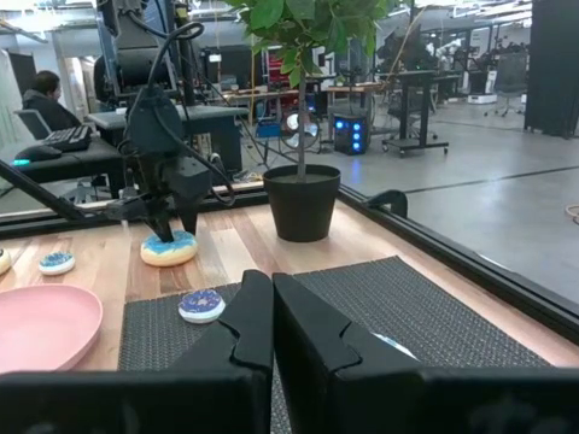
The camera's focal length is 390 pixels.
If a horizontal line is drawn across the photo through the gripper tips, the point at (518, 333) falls below it.
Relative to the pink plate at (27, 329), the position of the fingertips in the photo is higher.
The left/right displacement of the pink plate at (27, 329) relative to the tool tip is 23.2 cm left.
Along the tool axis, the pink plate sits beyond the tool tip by 25.5 cm.
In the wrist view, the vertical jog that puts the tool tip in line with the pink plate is 20.1 cm down.
